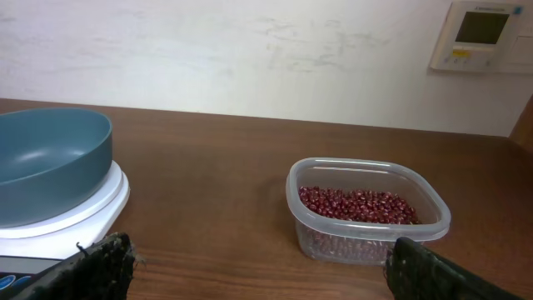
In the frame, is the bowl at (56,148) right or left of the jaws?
left
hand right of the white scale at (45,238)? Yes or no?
yes
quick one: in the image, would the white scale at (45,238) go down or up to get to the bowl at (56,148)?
up
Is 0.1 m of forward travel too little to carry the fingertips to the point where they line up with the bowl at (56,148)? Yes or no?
yes
